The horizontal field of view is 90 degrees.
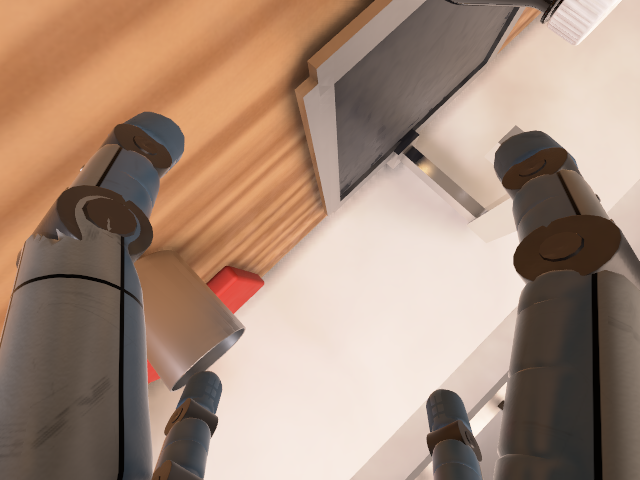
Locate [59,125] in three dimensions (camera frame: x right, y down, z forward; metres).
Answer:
(-0.154, -0.068, 0.189)

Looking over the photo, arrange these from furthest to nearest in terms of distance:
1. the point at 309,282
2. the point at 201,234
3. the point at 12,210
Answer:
the point at 309,282
the point at 201,234
the point at 12,210

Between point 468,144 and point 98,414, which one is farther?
point 468,144

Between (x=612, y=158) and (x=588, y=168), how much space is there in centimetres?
6.6

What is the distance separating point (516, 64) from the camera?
2.872 feet

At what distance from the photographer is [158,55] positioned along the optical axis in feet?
0.659

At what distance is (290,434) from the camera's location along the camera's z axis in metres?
0.748

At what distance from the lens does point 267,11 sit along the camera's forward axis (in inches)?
9.27

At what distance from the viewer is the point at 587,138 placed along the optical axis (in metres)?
0.822

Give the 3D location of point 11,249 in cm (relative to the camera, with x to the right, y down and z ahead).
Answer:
(-22.0, 0.7, 22.7)

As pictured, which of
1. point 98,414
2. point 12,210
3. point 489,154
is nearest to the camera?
point 98,414

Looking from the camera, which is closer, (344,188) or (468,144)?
(344,188)

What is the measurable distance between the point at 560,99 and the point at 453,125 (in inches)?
11.31

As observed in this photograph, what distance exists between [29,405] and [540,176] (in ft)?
0.346

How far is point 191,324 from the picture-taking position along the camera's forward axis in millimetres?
330

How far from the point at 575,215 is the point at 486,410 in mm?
847

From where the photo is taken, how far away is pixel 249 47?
0.813 feet

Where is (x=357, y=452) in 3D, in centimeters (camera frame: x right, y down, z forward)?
(8.6, 48.6, 73.0)

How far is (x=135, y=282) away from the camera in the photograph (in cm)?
5.9

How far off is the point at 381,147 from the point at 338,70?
37.5 cm

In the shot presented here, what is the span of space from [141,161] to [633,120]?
116.4 centimetres

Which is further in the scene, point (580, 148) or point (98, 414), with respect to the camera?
point (580, 148)

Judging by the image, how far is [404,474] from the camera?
961 millimetres
